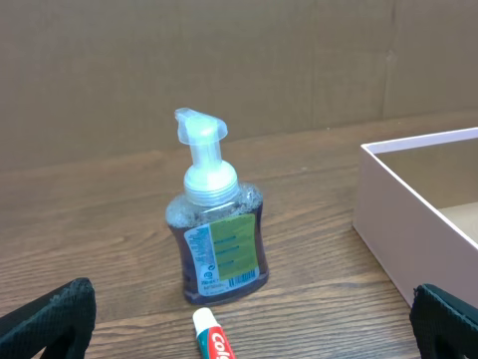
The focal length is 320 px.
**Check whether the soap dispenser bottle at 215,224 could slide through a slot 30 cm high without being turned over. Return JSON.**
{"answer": true}

